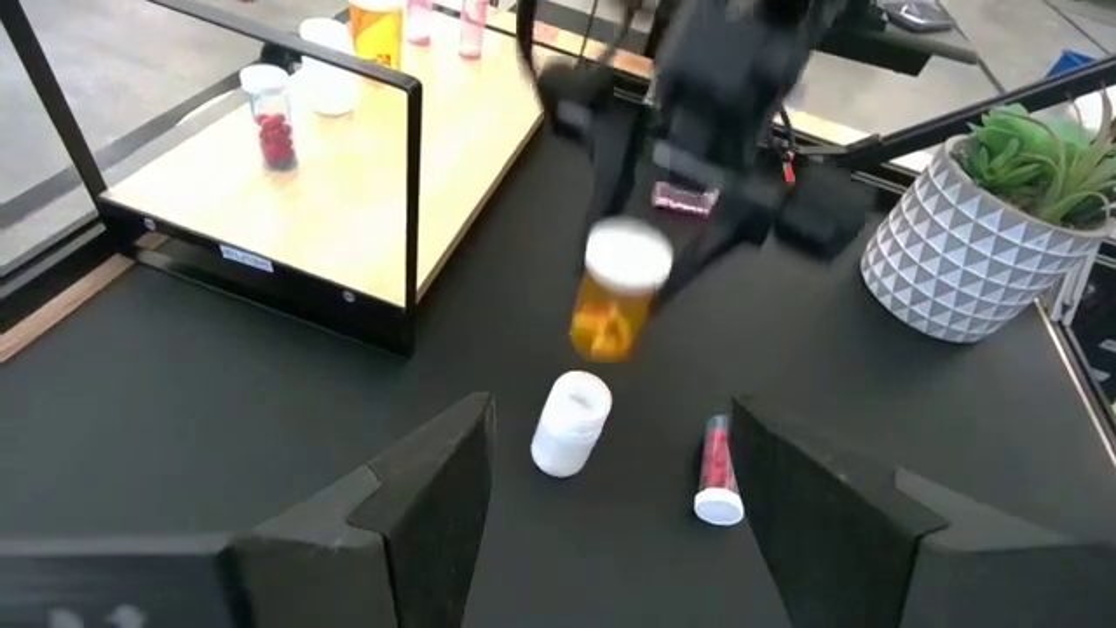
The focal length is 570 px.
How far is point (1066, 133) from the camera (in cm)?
40.5
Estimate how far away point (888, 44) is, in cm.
88.0
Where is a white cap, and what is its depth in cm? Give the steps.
Pixel: (630, 253)
Edges: (585, 255), (672, 255)
Apparent size = 672 - 585 = 87 px
Physical size ≈ 4.5 cm
Distance = focal length × physical size / apparent size = 570 × 4.5 / 87 = 29.5 cm
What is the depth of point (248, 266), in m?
0.34
